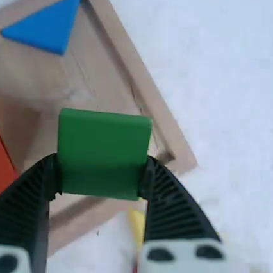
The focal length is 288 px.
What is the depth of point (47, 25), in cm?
15.1
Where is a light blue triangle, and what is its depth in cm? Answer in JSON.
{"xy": [45, 23], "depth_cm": 15.2}
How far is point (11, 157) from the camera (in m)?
0.153
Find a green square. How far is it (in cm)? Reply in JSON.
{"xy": [102, 152], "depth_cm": 11.6}
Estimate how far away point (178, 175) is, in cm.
16.5
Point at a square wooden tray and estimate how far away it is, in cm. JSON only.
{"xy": [116, 25], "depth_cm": 15.9}
